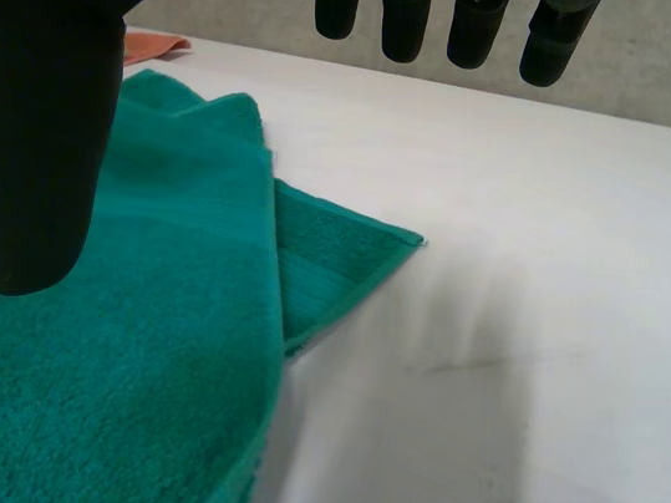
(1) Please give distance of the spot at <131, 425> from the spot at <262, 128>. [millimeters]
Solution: 289
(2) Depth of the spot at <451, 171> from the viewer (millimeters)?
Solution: 386
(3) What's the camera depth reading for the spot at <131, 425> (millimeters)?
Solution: 180
